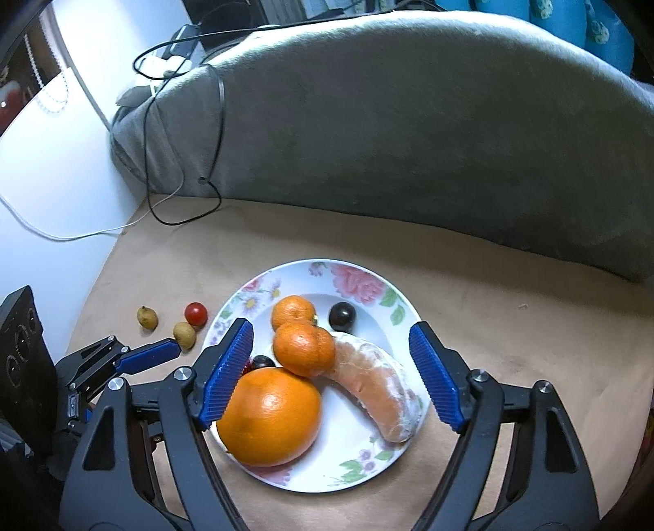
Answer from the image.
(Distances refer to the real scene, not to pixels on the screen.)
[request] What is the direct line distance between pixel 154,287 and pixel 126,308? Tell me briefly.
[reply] 6.8 cm or so.
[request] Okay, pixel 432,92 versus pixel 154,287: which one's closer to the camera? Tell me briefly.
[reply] It's pixel 432,92.
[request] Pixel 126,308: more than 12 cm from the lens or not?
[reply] Yes
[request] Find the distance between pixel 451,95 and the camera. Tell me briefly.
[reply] Somewhere near 11.7 cm.
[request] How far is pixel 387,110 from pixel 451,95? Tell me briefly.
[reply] Roughly 4.6 cm.
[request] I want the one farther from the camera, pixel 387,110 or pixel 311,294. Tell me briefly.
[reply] Pixel 311,294 is further.
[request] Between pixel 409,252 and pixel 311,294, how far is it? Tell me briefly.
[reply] ~9.5 cm
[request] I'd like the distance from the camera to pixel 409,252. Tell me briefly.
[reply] Roughly 22.0 cm from the viewpoint.
